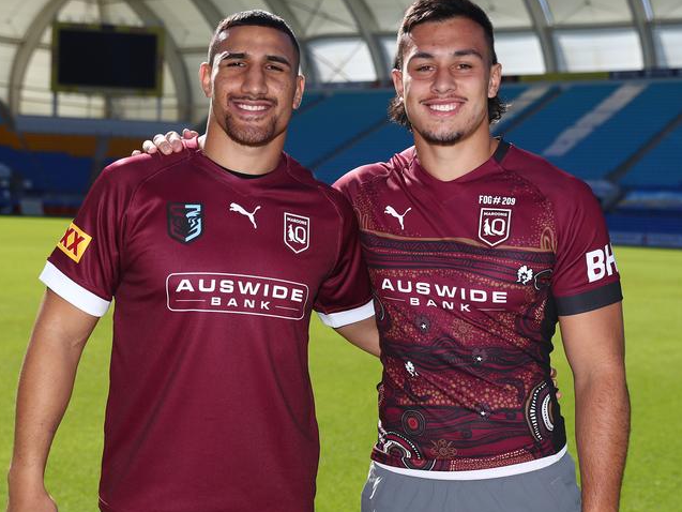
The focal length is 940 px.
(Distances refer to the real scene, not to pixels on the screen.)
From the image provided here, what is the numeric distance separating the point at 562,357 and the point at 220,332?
679 cm

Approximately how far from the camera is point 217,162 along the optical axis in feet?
9.09

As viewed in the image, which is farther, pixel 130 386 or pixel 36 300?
pixel 36 300

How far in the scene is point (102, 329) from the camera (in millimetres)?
9835

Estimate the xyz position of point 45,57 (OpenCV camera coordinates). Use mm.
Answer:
(-12973, -8719, 41144)

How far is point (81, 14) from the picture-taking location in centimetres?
4068

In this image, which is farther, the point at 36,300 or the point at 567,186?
the point at 36,300

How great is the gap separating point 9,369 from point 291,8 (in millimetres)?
29362

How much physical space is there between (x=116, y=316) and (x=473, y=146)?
1174mm

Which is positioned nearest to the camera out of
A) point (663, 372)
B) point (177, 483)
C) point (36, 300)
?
point (177, 483)

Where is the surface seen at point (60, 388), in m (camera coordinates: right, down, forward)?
(-0.76, 0.36, 2.55)

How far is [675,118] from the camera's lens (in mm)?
32441

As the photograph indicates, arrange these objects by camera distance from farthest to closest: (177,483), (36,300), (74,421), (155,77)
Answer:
(155,77) > (36,300) > (74,421) > (177,483)

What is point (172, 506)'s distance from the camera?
8.26 feet

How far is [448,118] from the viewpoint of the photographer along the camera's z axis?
2.79 meters

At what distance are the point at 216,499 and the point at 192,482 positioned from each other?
0.27 feet

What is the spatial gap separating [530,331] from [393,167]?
28.2 inches

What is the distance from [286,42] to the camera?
2.79 meters

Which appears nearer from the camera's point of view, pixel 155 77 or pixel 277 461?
pixel 277 461

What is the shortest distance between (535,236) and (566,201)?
13 centimetres

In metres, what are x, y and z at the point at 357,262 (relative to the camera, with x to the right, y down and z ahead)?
(0.05, 0.02, 2.96)

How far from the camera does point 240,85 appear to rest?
2.74 metres

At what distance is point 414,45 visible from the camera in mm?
2859
